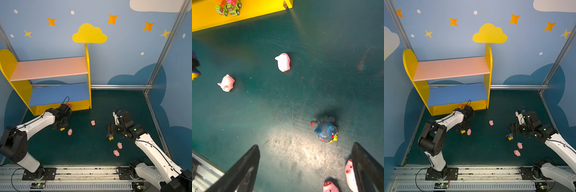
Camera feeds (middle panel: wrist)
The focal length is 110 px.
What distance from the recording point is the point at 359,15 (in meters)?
0.220

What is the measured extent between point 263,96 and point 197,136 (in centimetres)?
28.3

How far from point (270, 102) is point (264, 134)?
0.262ft

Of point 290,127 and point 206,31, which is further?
point 206,31

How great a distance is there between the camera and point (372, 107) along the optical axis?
0.200 m

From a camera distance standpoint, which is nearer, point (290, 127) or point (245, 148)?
point (290, 127)

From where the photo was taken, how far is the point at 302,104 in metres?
0.267

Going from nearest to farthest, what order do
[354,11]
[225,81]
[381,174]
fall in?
[381,174]
[354,11]
[225,81]

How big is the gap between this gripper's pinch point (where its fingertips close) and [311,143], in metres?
0.170

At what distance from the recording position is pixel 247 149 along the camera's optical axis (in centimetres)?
32.7

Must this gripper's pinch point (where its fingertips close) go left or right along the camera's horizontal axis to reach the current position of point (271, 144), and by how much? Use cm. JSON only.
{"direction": "left", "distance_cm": 5.3}

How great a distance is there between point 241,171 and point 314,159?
0.211 metres

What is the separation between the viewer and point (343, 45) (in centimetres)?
23.2

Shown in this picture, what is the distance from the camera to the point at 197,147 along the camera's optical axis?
417 millimetres

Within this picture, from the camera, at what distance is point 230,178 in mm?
68

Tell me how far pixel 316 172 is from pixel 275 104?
0.575ft

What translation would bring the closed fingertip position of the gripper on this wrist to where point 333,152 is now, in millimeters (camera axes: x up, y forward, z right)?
(-69, 131, 88)

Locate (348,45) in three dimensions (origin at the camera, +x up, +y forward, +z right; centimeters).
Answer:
(11.2, 22.8, 14.1)

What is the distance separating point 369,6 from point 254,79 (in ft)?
1.124

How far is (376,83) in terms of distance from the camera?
19.9cm

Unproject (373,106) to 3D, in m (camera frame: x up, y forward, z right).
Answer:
(-0.021, 0.200, 0.175)

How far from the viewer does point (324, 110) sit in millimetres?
242

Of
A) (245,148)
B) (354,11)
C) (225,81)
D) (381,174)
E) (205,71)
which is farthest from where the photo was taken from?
(205,71)

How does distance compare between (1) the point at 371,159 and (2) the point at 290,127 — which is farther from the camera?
(2) the point at 290,127

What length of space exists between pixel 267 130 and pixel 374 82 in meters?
0.277

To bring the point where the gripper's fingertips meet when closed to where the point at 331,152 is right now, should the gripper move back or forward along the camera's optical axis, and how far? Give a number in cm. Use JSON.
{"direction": "forward", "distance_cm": 13.4}

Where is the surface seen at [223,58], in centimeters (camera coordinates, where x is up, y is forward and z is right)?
(12.4, 40.6, -22.1)
